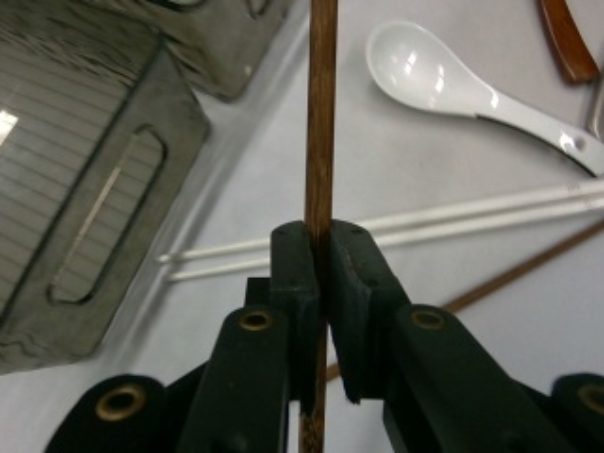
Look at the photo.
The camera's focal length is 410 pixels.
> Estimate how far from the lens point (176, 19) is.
~0.171 m
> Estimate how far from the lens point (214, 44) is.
~0.187 m
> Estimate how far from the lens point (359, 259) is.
~0.085 m
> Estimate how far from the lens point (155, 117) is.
~0.177 m
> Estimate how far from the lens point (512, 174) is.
~0.217 m
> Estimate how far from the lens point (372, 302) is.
~0.075 m
